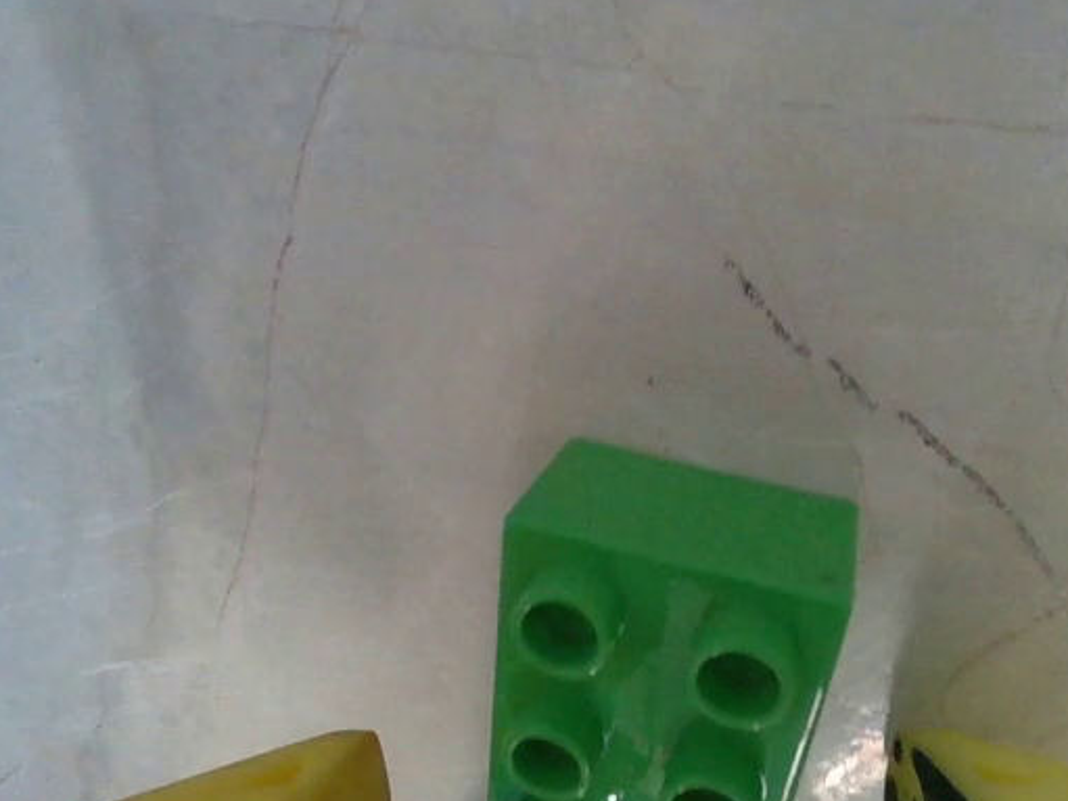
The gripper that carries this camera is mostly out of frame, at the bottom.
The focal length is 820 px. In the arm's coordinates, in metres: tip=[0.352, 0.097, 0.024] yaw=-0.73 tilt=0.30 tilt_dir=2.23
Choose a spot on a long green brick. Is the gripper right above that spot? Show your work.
Long green brick: pixel (674, 691)
Where the gripper would land: (634, 772)
Offset right in the picture ≈ 0.007 m
Offset up in the picture ≈ 0.019 m
Picture right, in the arm's axes = (cos(yaw), sin(yaw)) = (cos(-0.73), sin(-0.73)) = (0.745, -0.667)
Picture up, in the arm's axes = (-sin(yaw), cos(yaw)) = (0.667, 0.745)
Move = offset right × picture right + offset up × picture up = 0.007 × (0.745, -0.667) + 0.019 × (0.667, 0.745) = (0.018, 0.009) m
Goal = tip + move = (0.352, 0.097) + (0.018, 0.009) = (0.370, 0.106) m
Distance to move = √(0.018² + 0.009²) = 0.02012 m
Lined up (within 0.02 m)? 0.02012 ≥ 0.02, so no
